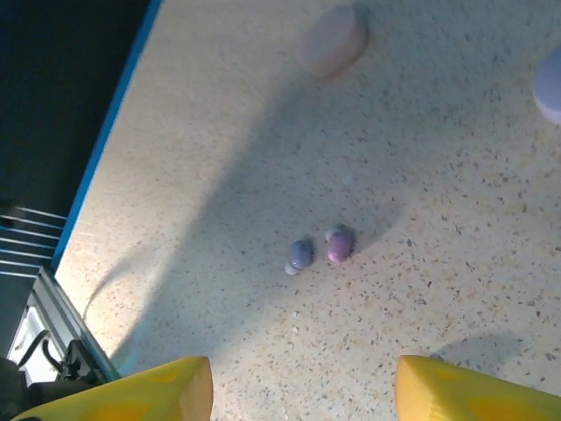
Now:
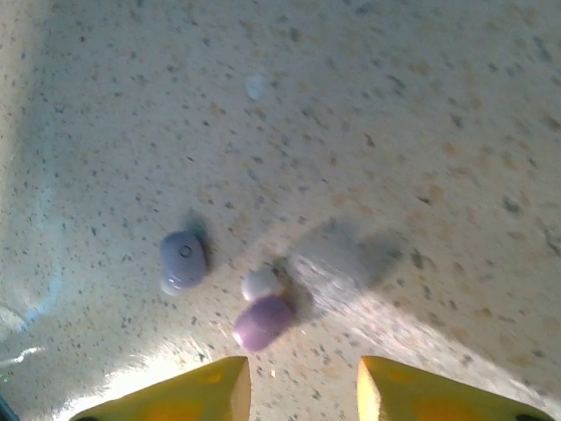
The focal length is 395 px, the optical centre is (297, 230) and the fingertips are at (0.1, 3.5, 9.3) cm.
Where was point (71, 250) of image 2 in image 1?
[223, 266]
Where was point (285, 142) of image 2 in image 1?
[357, 201]
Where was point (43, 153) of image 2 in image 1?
[221, 214]
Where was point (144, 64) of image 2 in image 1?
[294, 171]
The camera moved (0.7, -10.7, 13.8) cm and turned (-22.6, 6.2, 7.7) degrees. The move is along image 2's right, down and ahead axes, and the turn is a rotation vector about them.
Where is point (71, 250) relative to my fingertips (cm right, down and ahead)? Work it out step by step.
Same point in image 1: (223, 266)
Lens distortion: small
Corrected for the turn = (223, 266) rotated by (22.6, -6.2, -7.7) degrees = (168, 119)
Parallax in y = 119 - 250 = -131 px
Pixels from centre = 119 - 230 = -111 px
Depth = (focal length × move down - pixels from centre × move ahead) / parallax = (395 × (-10.7) - (-111) × 13.8) / (-131) = (-4226.5 - (-1531.8)) / (-131) = -2694.7 / (-131) = 20.6 cm
Right of the camera = (x - centre x) × depth / focal length = (71 - 297) × 20.6 / 395 = -11.8 cm
Down from the camera = (y - centre y) × depth / focal length = (250 - 230) × 20.6 / 395 = 1.0 cm
From the fingertips = (right, down, depth) - fingertips = (-11.8, 1.0, 20.6) - (0.1, 3.5, 9.3) = (-11.9, -2.5, 11.3) cm
Between the fingers? no
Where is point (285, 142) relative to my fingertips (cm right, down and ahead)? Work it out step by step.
Same point in image 1: (357, 201)
Lens distortion: small
Corrected for the turn = (357, 201) rotated by (22.6, -6.2, -7.7) degrees = (302, 26)
Parallax in y = 26 - 142 = -116 px
Pixels from centre = 26 - 230 = -204 px
Depth = (focal length × move down - pixels from centre × move ahead) / parallax = (395 × (-10.7) - (-204) × 13.8) / (-116) = (-4226.5 - (-2815.2)) / (-116) = -1411.3 / (-116) = 12.2 cm
Right of the camera = (x - centre x) × depth / focal length = (285 - 297) × 12.2 / 395 = -0.4 cm
Down from the camera = (y - centre y) × depth / focal length = (142 - 230) × 12.2 / 395 = -2.7 cm
From the fingertips = (right, down, depth) - fingertips = (-0.4, -2.7, 12.2) - (0.1, 3.5, 9.3) = (-0.5, -6.2, 2.9) cm
Between the fingers? no
